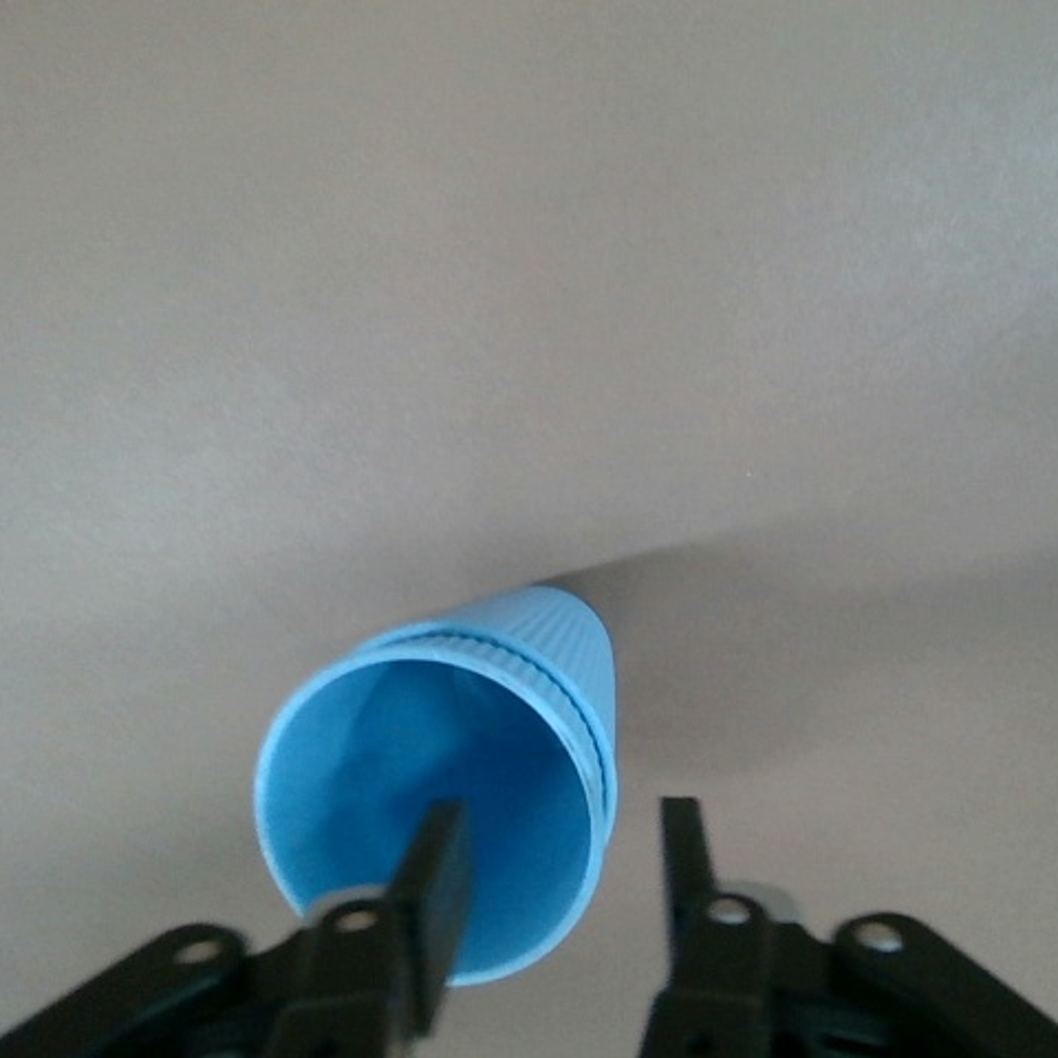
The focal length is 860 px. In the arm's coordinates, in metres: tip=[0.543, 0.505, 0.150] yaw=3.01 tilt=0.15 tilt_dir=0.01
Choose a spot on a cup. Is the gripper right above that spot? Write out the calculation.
Cup: at (477, 704)
Where the gripper would land: (583, 792)
Offset right in the image: about -0.054 m
Offset up in the image: about -0.014 m (as if seen from straight overhead; perspective puts the point's pixel above the landing spot)
Image right, in the arm's axes = (cos(yaw), sin(yaw)) = (cos(3.01), sin(3.01)) = (-0.991, 0.131)
Image up, in the arm's axes = (-sin(yaw), cos(yaw)) = (-0.131, -0.991)
Move = offset right * image right + offset up * image up = -0.054 * (-0.991, 0.131) + (-0.014) * (-0.131, -0.991) = (0.055, 0.007) m
Target = tip + move = (0.543, 0.505) + (0.055, 0.007) = (0.598, 0.512) m
Length of the move = sqrt(0.055^2 + 0.007^2) = 0.055 m
Lined up (within 0.02 m)? 0.055 >= 0.02, so no
